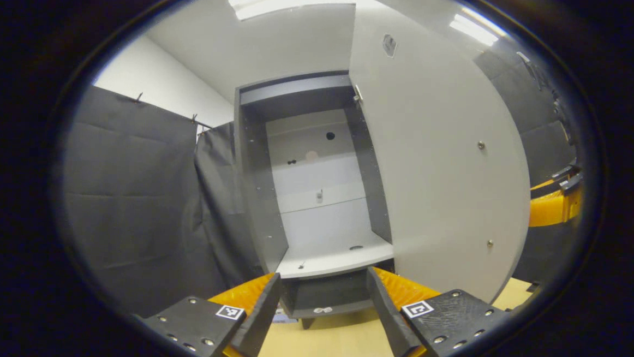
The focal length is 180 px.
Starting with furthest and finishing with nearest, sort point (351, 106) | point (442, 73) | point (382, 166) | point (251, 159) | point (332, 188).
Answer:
1. point (332, 188)
2. point (351, 106)
3. point (251, 159)
4. point (382, 166)
5. point (442, 73)

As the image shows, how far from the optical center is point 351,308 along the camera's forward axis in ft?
1.40

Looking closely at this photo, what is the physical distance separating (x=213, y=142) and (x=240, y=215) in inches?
28.60

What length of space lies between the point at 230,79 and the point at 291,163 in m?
2.35

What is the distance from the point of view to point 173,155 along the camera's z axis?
90.2 centimetres

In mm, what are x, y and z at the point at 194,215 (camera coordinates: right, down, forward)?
(-832, 281, 949)

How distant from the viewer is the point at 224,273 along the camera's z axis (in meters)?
0.95

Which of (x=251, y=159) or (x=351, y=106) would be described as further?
(x=351, y=106)

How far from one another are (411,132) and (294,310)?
707mm

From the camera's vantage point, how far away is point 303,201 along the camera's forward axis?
0.73 metres

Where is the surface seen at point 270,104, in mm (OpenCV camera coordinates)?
(-169, -305, 566)

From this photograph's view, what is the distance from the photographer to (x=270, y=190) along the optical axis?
66.5 centimetres

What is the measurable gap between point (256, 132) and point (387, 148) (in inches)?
18.73

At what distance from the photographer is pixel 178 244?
0.73 metres

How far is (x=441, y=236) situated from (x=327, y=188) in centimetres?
53.9

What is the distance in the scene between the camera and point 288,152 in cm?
75.5

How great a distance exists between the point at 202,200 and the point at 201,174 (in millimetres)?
220

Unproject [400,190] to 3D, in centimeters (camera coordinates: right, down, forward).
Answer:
(18.9, 3.0, 36.3)

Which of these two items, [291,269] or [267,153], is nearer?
[291,269]

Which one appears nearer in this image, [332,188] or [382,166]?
[382,166]

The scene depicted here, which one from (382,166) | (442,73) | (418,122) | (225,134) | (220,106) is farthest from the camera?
(220,106)

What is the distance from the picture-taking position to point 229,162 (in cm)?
116.1

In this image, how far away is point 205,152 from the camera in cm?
116.9
